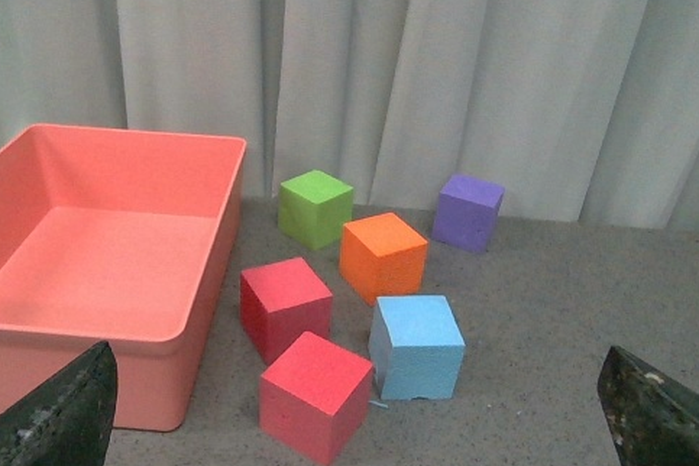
**Sideways move to line up with the blue block at (417, 346), please. (in inches)**
right by 3.1

**how far till the fingertips are even with the blue block at (417, 346)
(in inches) Number only.**
10.3

